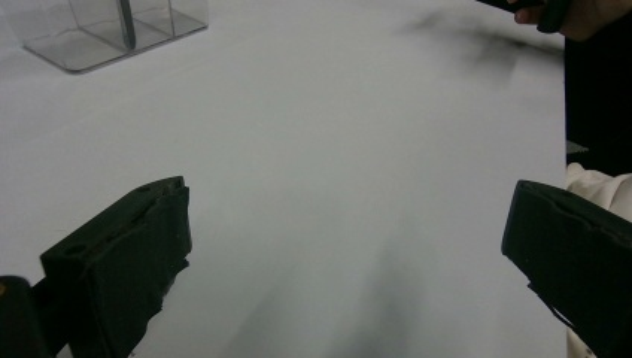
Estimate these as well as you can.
Q1. Which one is more distant from the lens: the surface at (32,29) or the surface at (148,228)?
A1. the surface at (32,29)

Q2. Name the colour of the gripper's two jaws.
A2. Black

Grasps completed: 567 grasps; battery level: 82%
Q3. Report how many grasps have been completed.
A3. 567 grasps

Q4. More than 40 centimetres between the camera and the organiser at (112,29)?
A4. no

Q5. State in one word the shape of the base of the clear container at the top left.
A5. Rectangular

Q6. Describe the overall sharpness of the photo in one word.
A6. Soft

Q7. Measure how much further back the surface at (315,29) is relative to the surface at (409,130). Roughly is fine.
A7. ~10 centimetres

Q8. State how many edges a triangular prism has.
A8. Nine edges

